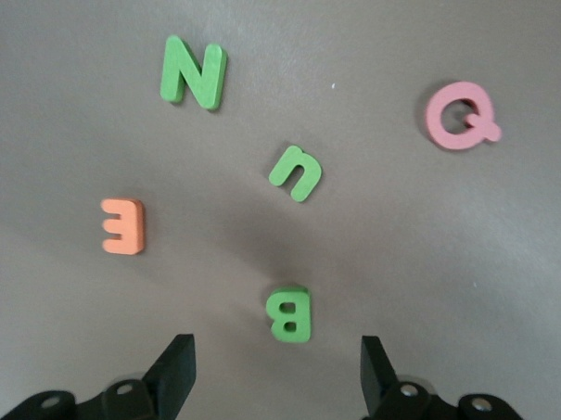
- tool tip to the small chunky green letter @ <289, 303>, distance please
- 5.1 centimetres.
